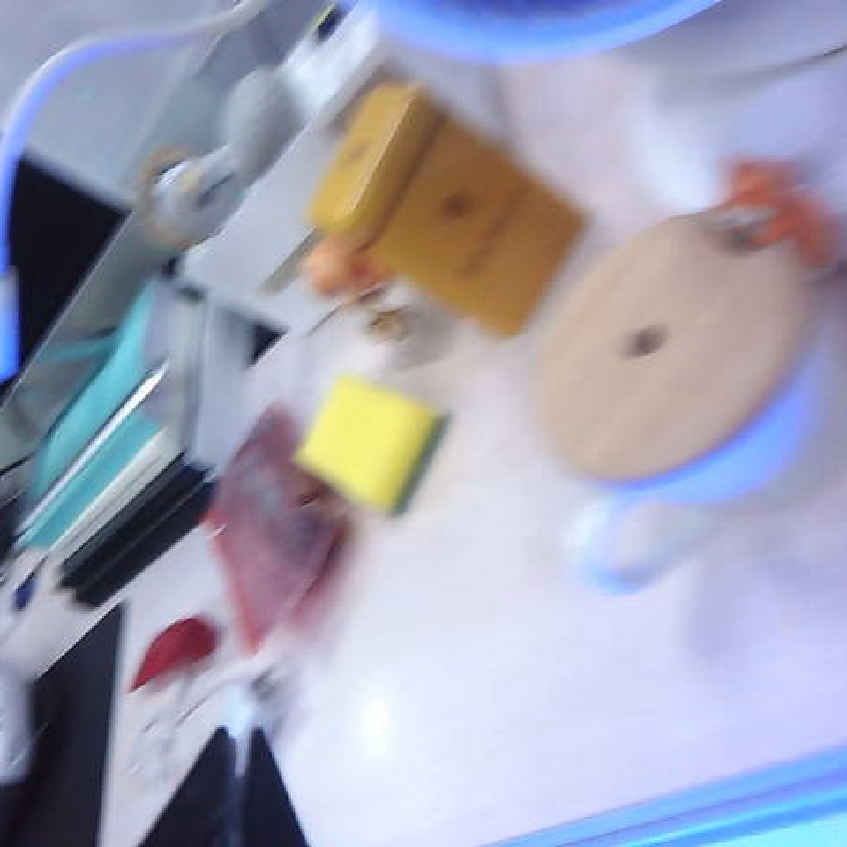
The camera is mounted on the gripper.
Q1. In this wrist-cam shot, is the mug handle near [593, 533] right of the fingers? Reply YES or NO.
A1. YES

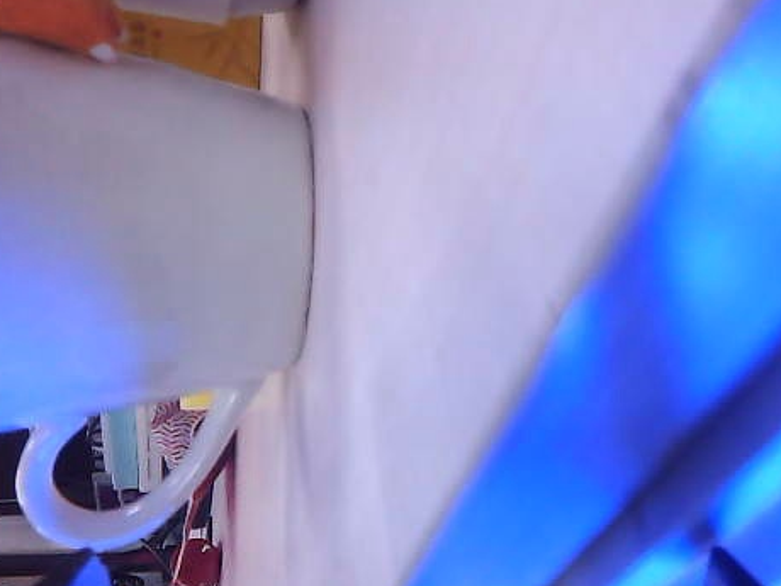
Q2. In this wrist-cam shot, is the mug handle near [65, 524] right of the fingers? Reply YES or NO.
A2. NO

